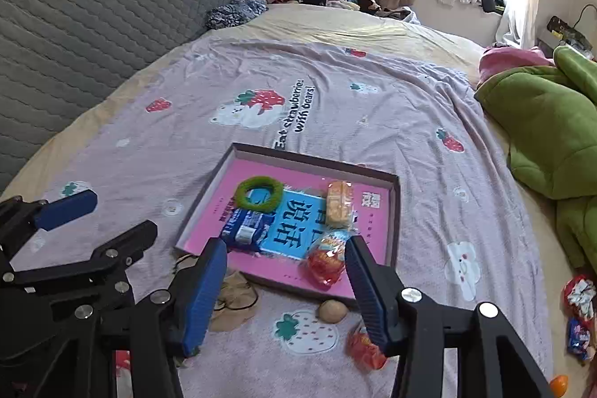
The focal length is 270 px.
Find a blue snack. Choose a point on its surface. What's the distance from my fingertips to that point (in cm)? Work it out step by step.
Where the fingertips would meet: pixel (289, 248), depth ≈ 12.9 cm
Blue snack: pixel (246, 227), depth ≈ 37.2 cm
Ahead = object depth - fingertip depth = 37.2 - 12.9 = 24.3 cm
Right of the fingertips ≈ -5.7 cm
Down from the fingertips ≈ 4.0 cm
Straight-line distance = √(ahead² + right² + down²) = √(24.3² + (-5.7)² + 4.0²) = 25.3 cm
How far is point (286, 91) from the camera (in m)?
0.66
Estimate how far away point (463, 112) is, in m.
0.59
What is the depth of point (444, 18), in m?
2.00
